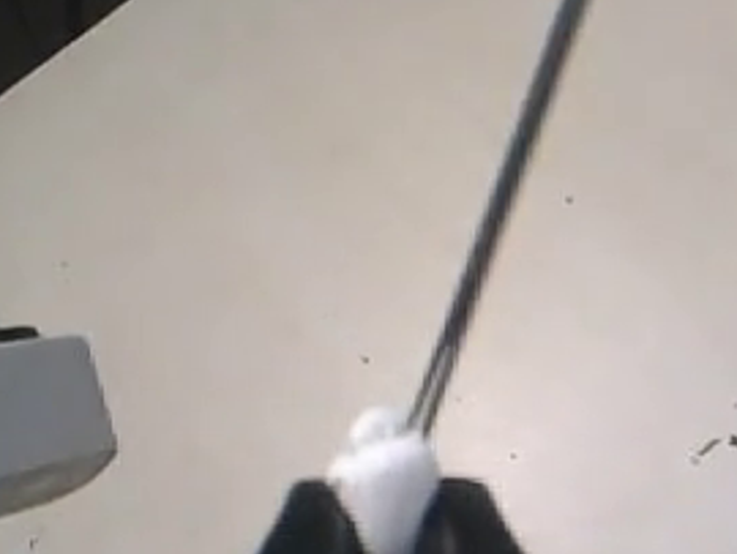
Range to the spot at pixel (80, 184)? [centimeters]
78.9
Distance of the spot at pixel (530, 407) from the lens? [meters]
0.508
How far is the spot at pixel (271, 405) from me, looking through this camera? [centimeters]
58.0
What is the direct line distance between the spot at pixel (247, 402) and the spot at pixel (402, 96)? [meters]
0.192
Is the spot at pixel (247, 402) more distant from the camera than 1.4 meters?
No.
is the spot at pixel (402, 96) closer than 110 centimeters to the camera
Yes.
